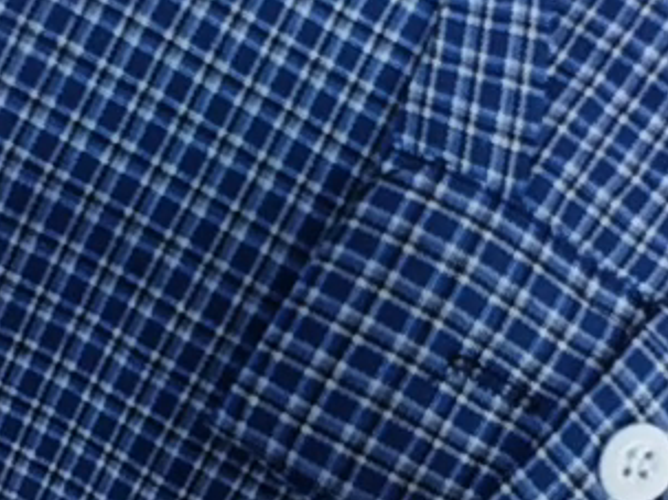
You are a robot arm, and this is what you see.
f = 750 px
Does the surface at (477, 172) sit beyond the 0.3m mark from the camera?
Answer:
no
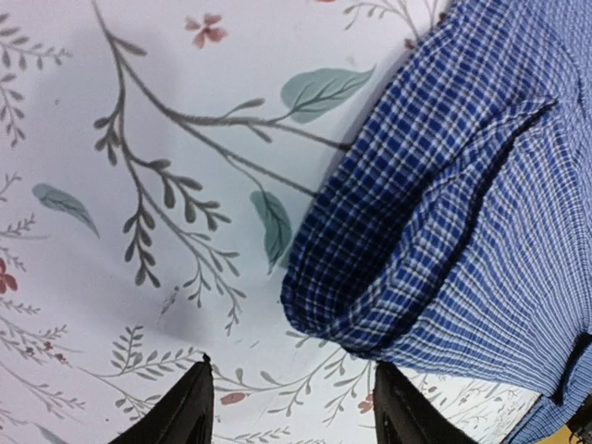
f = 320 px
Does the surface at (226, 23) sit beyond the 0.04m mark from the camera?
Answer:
yes
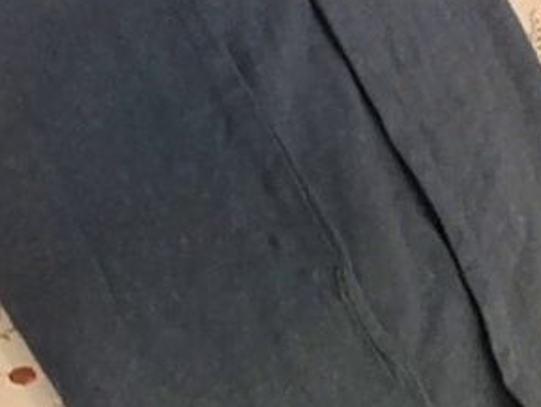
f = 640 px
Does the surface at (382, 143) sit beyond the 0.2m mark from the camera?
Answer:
yes
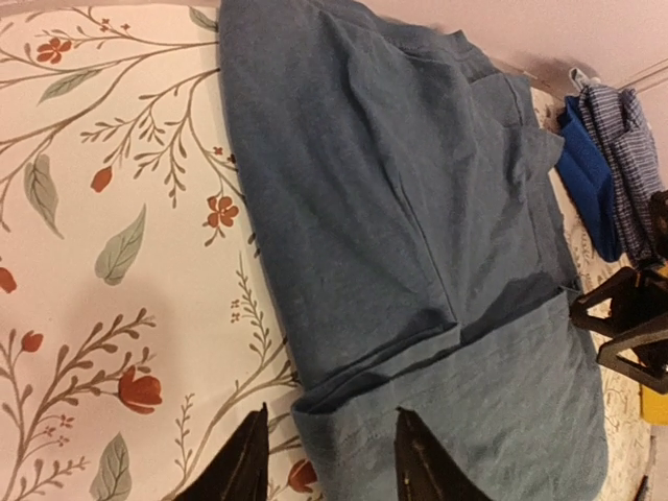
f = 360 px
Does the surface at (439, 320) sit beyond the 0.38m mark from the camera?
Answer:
no
